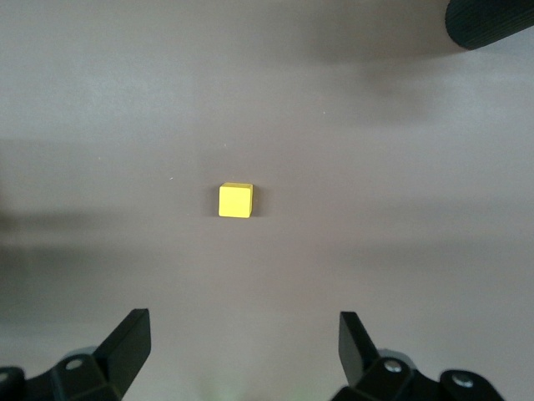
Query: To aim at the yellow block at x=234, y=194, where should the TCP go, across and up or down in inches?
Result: Left by 1.6 in, up by 1.2 in.
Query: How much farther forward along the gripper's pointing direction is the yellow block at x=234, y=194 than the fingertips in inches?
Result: 14.2 in.
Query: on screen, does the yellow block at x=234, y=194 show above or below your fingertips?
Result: Above.
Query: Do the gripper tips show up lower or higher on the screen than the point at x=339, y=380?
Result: Higher.
